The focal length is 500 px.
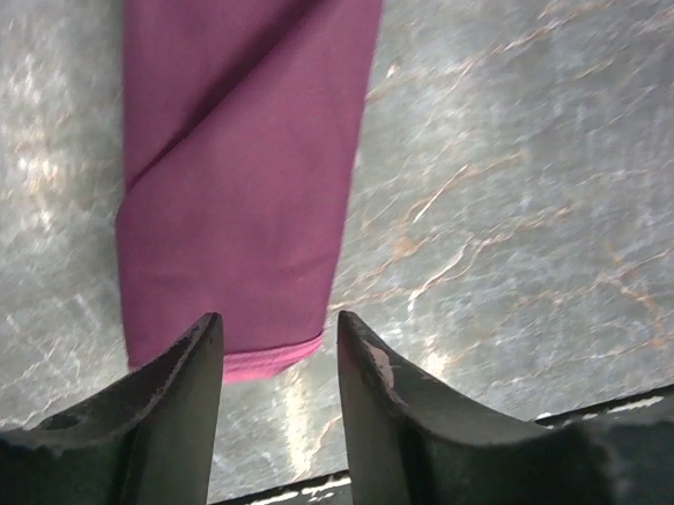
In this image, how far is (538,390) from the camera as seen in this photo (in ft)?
1.029

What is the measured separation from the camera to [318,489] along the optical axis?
11.05 inches

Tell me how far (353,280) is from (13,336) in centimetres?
14.4

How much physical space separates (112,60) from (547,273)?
229mm

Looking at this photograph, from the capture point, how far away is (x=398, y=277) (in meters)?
0.239

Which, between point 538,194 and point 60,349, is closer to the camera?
point 60,349

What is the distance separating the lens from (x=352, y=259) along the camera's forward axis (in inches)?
8.87

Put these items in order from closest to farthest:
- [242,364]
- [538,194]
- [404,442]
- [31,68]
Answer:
[404,442]
[31,68]
[242,364]
[538,194]

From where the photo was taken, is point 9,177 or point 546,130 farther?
point 546,130

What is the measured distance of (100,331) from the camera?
195mm

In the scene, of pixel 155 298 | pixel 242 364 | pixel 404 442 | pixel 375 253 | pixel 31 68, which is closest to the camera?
pixel 404 442

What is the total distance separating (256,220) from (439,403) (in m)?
0.116

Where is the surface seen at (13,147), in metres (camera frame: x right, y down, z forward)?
(-0.109, -0.036, 0.157)

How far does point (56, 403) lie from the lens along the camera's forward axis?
7.89 inches

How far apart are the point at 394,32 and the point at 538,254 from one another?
0.138 m

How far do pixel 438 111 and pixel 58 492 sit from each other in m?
0.198

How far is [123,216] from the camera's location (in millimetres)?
170

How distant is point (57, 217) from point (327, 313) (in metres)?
0.122

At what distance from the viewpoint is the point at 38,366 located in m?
0.191

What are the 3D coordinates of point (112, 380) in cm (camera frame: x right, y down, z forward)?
(-9.7, 5.6, 20.6)

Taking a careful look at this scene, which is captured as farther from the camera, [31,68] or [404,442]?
[31,68]

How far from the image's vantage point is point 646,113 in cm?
25.3

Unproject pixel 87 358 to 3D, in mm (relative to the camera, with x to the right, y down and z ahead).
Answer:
(-104, 44, 198)
